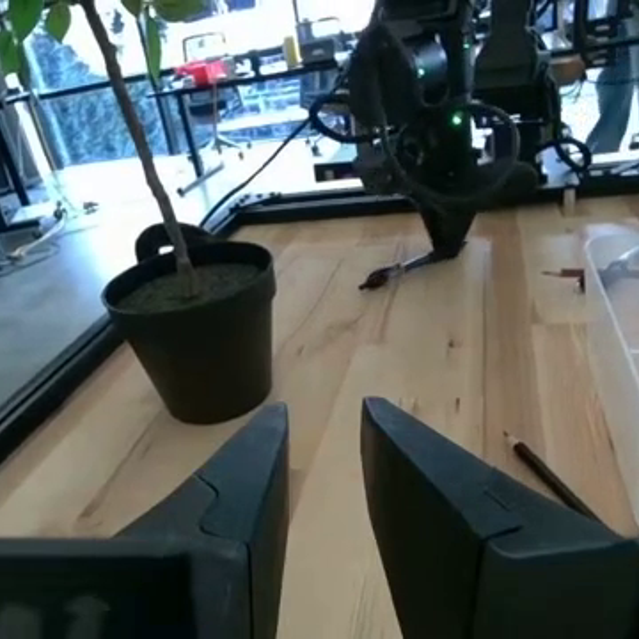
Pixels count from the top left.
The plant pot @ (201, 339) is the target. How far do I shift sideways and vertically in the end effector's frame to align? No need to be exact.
5 cm to the left / 8 cm down
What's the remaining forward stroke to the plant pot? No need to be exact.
approx. 24 cm
